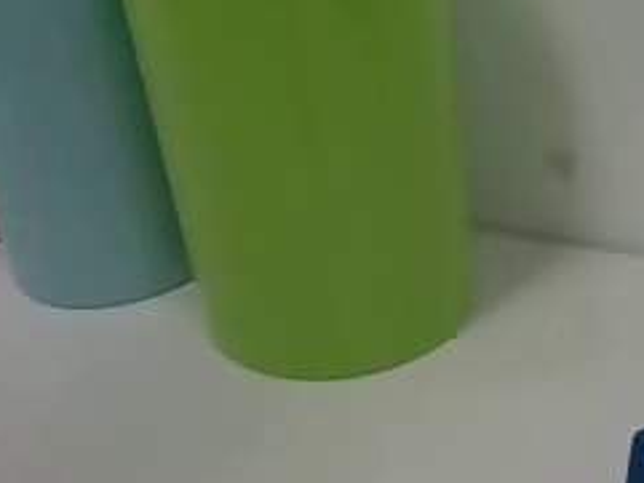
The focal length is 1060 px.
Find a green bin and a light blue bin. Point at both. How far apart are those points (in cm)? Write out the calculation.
Green bin: pixel (297, 81), depth ≈ 45.7 cm
Light blue bin: pixel (30, 36), depth ≈ 55.6 cm
Gap in the image plane ≈ 13.9 cm
Depth gap = 55.6 − 45.7 = 9.9 cm
Distance = √(gap in the image plane² + depth gap²) = √(13.9² + 9.9²) = 17.1 cm
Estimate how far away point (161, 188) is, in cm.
60.9
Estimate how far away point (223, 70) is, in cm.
46.1
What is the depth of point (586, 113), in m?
0.560
